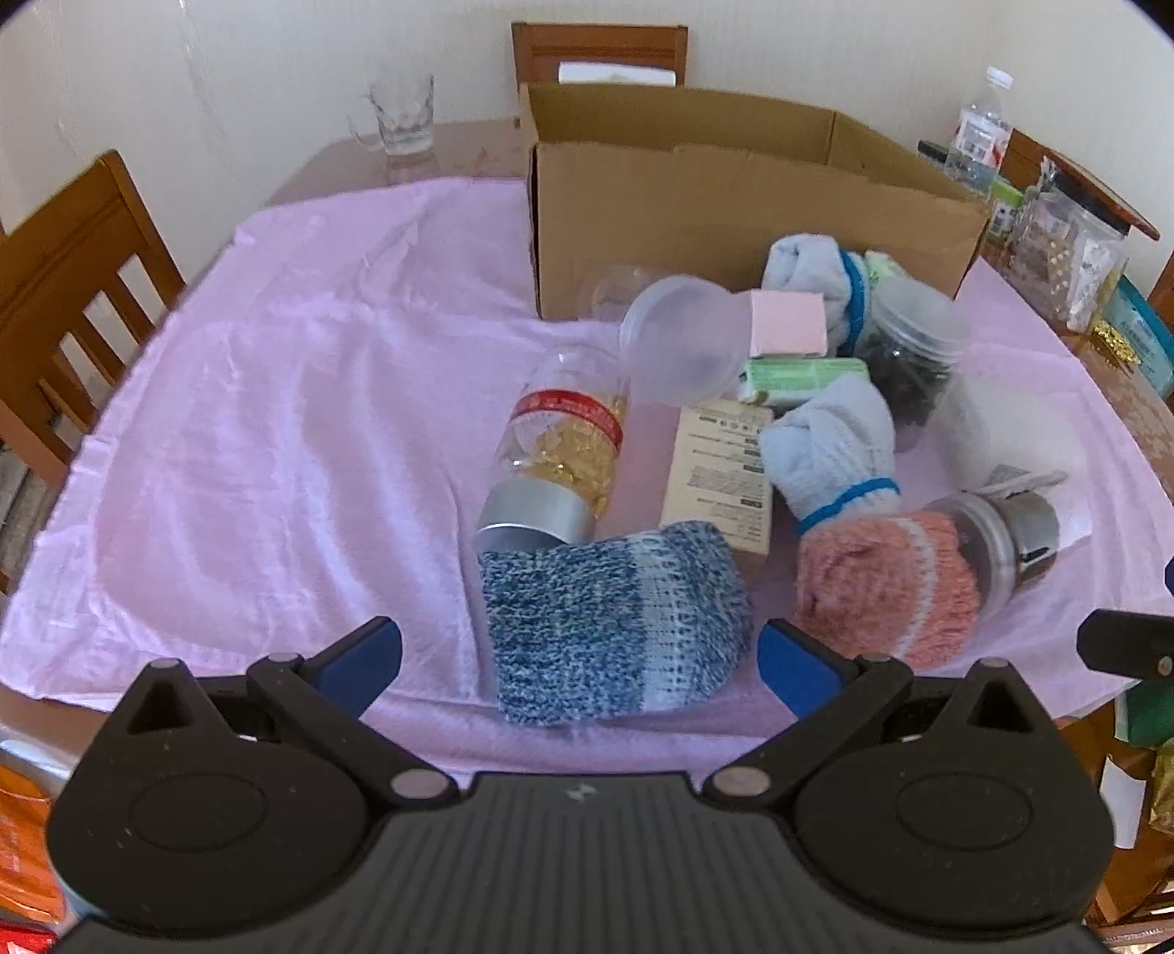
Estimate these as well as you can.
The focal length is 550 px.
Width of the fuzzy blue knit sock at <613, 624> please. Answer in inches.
Somewhere near 2.1 in.

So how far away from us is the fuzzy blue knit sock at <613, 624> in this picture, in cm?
14.5 cm.

